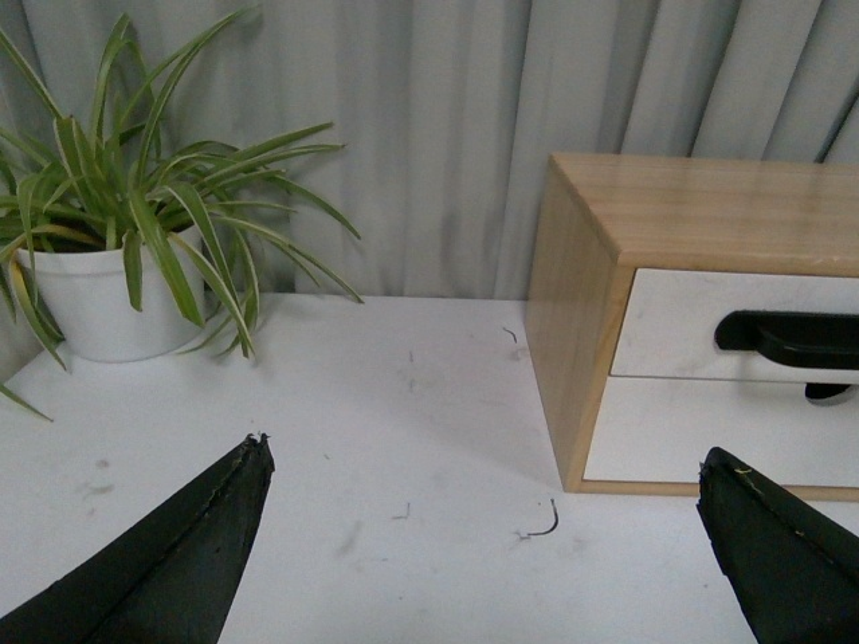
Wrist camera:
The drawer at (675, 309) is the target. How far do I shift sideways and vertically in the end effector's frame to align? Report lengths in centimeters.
14.7 right, 8.7 down
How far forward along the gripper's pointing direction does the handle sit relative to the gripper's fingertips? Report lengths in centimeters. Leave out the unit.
20.3
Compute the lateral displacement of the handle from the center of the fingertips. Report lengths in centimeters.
22.9 right
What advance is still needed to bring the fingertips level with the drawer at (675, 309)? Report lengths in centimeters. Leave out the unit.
22.0
